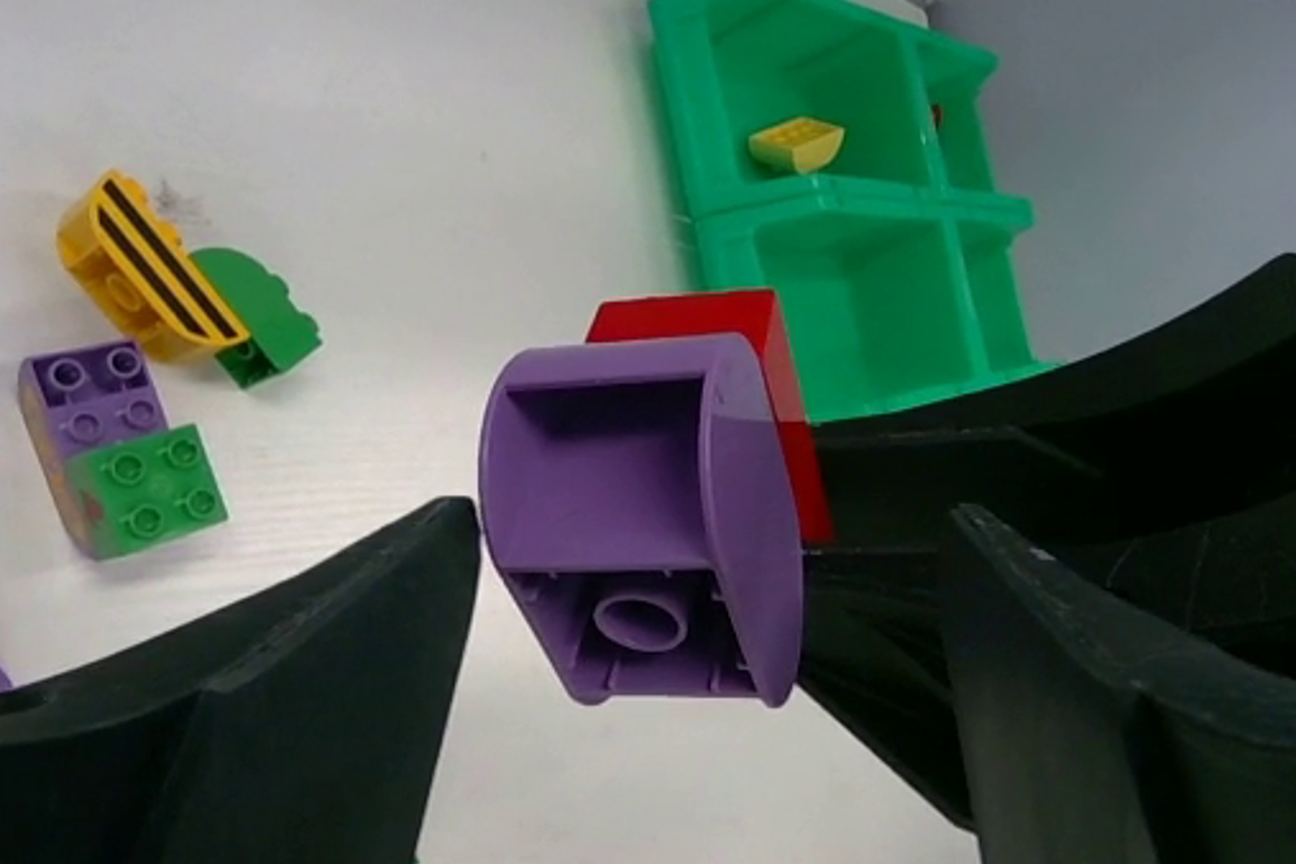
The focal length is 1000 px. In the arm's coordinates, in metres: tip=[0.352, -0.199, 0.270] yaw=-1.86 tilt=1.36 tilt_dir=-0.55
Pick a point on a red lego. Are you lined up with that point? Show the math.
Red lego: pixel (632, 315)
Spot straight below the gripper: (702, 522)
Gap right in the picture ≈ -0.007 m
Gap up in the picture ≈ 0.034 m
Picture right, in the arm's axes = (cos(yaw), sin(yaw)) = (cos(-1.86), sin(-1.86)) = (-0.285, -0.958)
Picture up, in the arm's axes = (-sin(yaw), cos(yaw)) = (0.958, -0.285)
Move = gap right * picture right + gap up * picture up = -0.007 * (-0.285, -0.958) + 0.034 * (0.958, -0.285) = (0.035, -0.003) m
Goal = tip + move = (0.352, -0.199) + (0.035, -0.003) = (0.387, -0.202) m
Distance to move = sqrt(0.035^2 + (-0.003)^2) = 0.035 m
Lined up (within 0.02 m)? 0.035 >= 0.02, so no
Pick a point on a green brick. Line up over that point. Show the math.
Green brick: pixel (149, 494)
Spot straight below the gripper: (702, 522)
Gap right in the picture ≈ -0.006 m
Gap up in the picture ≈ 0.039 m
Picture right, in the arm's axes = (cos(yaw), sin(yaw)) = (cos(-1.86), sin(-1.86)) = (-0.285, -0.958)
Picture up, in the arm's axes = (-sin(yaw), cos(yaw)) = (0.958, -0.285)
Move = gap right * picture right + gap up * picture up = -0.006 * (-0.285, -0.958) + 0.039 * (0.958, -0.285) = (0.039, -0.005) m
Goal = tip + move = (0.352, -0.199) + (0.039, -0.005) = (0.391, -0.204) m
Distance to move = sqrt(0.039^2 + (-0.005)^2) = 0.039 m
Lined up before the move (within 0.02 m)? 0.039 >= 0.02, so no
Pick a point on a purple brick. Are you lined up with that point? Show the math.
Purple brick: pixel (88, 394)
Spot straight below the gripper: (702, 522)
Gap right in the picture ≈ -0.022 m
Gap up in the picture ≈ 0.070 m
Picture right, in the arm's axes = (cos(yaw), sin(yaw)) = (cos(-1.86), sin(-1.86)) = (-0.285, -0.958)
Picture up, in the arm's axes = (-sin(yaw), cos(yaw)) = (0.958, -0.285)
Move = gap right * picture right + gap up * picture up = -0.022 * (-0.285, -0.958) + 0.070 * (0.958, -0.285) = (0.073, 0.001) m
Goal = tip + move = (0.352, -0.199) + (0.073, 0.001) = (0.425, -0.198) m
Distance to move = sqrt(0.073^2 + 0.001^2) = 0.073 m
Lined up (within 0.02 m)? 0.073 >= 0.02, so no
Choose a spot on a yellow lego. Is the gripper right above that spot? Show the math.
Yellow lego: pixel (121, 251)
Spot straight below the gripper: (702, 522)
Gap right in the picture ≈ -0.026 m
Gap up in the picture ≈ 0.110 m
Picture right, in the arm's axes = (cos(yaw), sin(yaw)) = (cos(-1.86), sin(-1.86)) = (-0.285, -0.958)
Picture up, in the arm's axes = (-sin(yaw), cos(yaw)) = (0.958, -0.285)
Move = gap right * picture right + gap up * picture up = -0.026 * (-0.285, -0.958) + 0.110 * (0.958, -0.285) = (0.113, -0.006) m
Goal = tip + move = (0.352, -0.199) + (0.113, -0.006) = (0.465, -0.205) m
Distance to move = sqrt(0.113^2 + (-0.006)^2) = 0.113 m
Lined up (within 0.02 m)? 0.113 >= 0.02, so no
